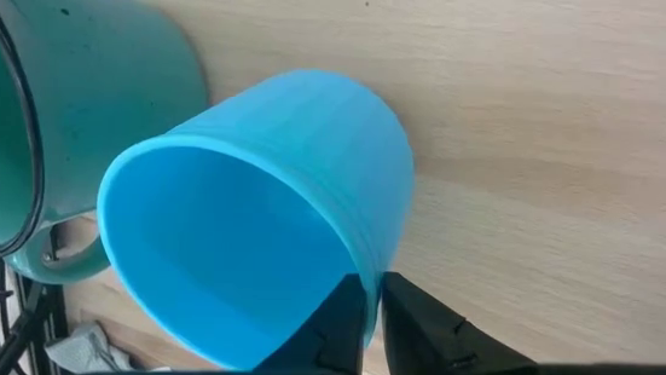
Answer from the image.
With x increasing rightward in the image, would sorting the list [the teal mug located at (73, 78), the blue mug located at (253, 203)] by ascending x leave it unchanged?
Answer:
Yes.
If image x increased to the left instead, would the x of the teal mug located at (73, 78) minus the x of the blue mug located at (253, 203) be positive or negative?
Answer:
Positive.
